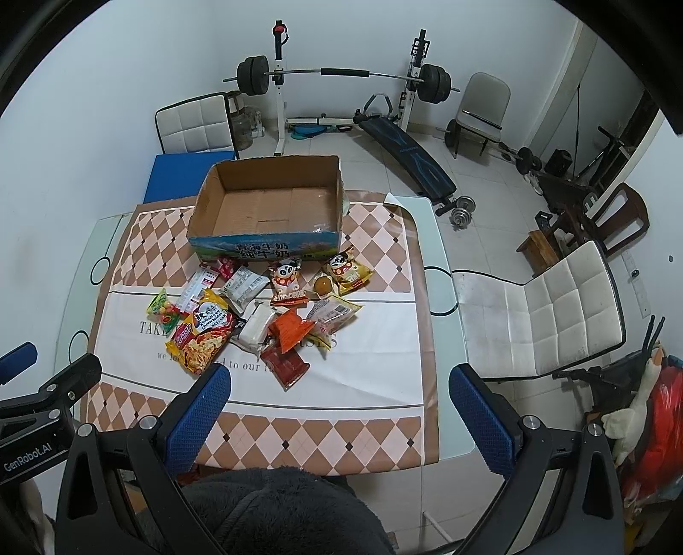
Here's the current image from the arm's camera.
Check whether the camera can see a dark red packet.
Yes
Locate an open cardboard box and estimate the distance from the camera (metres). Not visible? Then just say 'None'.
(265, 244), 0.568 m
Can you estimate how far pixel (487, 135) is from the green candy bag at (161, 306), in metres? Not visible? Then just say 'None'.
2.526
